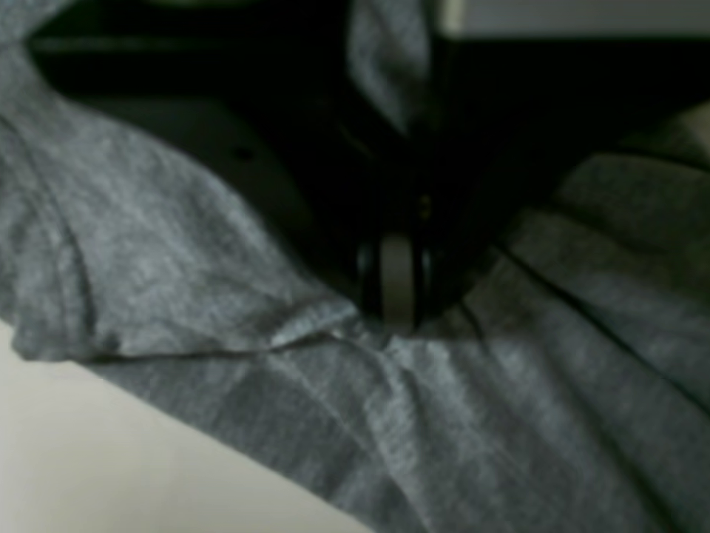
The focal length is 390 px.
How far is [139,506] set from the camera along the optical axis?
0.14m

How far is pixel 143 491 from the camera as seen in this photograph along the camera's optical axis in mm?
139

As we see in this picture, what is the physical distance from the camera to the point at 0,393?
137 mm

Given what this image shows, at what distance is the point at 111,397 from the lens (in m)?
0.14

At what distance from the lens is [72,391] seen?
136 millimetres

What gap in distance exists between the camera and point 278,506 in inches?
5.50

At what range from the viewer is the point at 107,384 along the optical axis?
0.14m

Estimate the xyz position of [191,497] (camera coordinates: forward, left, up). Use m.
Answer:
(0.140, 0.054, -0.078)

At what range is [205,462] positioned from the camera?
0.449 feet

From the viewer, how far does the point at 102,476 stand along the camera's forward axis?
13.9 cm
